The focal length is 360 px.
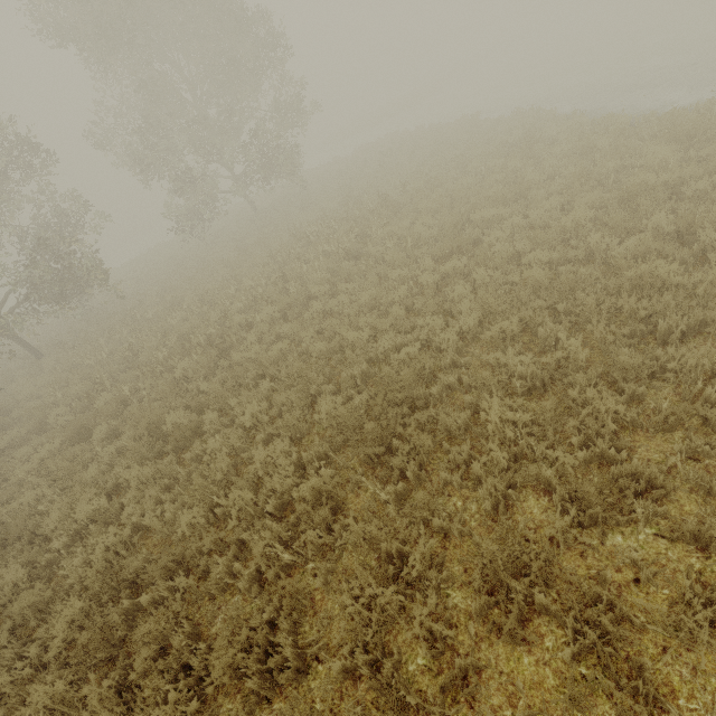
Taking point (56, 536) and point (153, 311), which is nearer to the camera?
point (56, 536)

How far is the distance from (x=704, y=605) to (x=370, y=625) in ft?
9.32

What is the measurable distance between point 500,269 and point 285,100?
2009cm

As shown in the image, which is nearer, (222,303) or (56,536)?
(56,536)

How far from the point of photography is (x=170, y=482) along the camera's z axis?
6551 millimetres

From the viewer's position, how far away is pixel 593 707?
9.00ft

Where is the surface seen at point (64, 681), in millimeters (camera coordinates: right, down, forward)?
(-3268, 3605, 3984)

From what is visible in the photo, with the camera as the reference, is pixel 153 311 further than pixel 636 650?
Yes

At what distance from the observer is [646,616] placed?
3.00 m

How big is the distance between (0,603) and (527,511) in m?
7.82

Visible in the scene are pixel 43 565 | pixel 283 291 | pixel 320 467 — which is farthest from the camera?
pixel 283 291

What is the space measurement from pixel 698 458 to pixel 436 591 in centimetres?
306

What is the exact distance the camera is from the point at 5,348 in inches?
852

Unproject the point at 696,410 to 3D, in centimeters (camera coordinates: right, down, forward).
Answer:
(353, 54, 374)

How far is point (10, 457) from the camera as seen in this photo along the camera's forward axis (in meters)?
10.1

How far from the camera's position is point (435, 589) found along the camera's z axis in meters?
3.64

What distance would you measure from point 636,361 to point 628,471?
146 cm

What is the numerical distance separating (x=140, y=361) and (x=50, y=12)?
18.8 meters

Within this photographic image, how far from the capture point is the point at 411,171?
16.7 m

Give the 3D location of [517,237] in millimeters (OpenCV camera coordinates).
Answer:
(3698, -2790, 8305)

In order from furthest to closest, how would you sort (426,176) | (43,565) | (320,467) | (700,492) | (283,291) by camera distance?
(426,176), (283,291), (43,565), (320,467), (700,492)

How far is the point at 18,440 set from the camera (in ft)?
33.9

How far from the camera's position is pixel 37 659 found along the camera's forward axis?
4609 millimetres
